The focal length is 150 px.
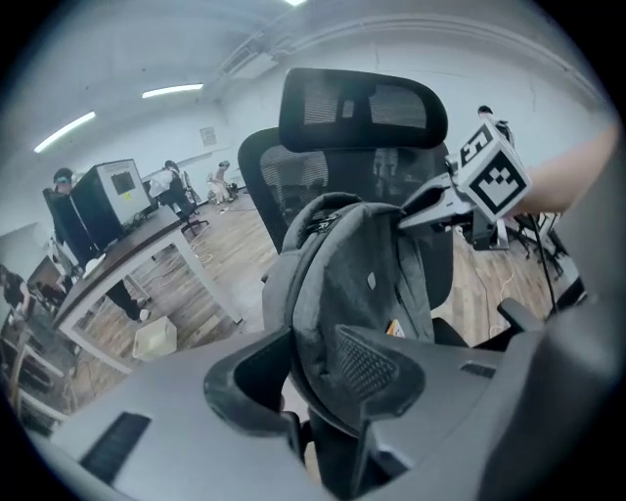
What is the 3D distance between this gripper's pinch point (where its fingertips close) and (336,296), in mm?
27

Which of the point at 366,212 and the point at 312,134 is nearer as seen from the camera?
the point at 366,212

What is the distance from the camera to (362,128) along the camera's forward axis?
0.740 ft

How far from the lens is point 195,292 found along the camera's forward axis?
1180mm

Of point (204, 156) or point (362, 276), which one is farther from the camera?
point (204, 156)

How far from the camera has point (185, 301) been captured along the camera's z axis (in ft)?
3.564

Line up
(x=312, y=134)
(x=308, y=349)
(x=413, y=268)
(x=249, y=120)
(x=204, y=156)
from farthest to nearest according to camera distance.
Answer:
(x=204, y=156)
(x=249, y=120)
(x=413, y=268)
(x=312, y=134)
(x=308, y=349)

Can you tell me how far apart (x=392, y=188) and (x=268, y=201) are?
263mm

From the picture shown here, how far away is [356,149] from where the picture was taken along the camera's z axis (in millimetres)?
252

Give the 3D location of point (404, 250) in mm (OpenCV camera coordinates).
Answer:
(173, -4, 249)

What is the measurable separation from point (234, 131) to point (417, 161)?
207.91 inches

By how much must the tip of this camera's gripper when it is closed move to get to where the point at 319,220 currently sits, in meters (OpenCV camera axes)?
(0.000, -0.087, 0.044)

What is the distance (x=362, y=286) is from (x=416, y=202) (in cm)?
18.0

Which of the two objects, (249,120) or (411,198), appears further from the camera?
(249,120)

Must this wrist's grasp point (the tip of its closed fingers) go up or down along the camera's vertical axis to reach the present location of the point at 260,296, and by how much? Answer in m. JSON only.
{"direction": "down", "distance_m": 0.294}

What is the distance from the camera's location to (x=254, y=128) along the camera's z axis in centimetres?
300.1

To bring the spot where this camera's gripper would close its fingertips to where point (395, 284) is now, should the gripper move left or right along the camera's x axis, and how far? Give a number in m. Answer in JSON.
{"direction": "right", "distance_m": 0.145}

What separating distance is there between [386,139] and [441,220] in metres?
0.211

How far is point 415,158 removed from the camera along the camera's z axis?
262 mm

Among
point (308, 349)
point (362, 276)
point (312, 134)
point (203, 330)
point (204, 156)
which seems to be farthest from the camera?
point (204, 156)

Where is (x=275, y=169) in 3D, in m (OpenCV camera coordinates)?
(-0.068, -0.153, 0.248)

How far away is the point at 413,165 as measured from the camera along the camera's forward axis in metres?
0.269

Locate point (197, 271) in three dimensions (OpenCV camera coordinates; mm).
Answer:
(-563, 95, 612)

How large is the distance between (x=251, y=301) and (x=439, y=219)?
1185mm

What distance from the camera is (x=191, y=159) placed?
305.0 centimetres

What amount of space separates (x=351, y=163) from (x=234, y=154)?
5381 millimetres

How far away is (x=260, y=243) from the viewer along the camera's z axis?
5.619ft
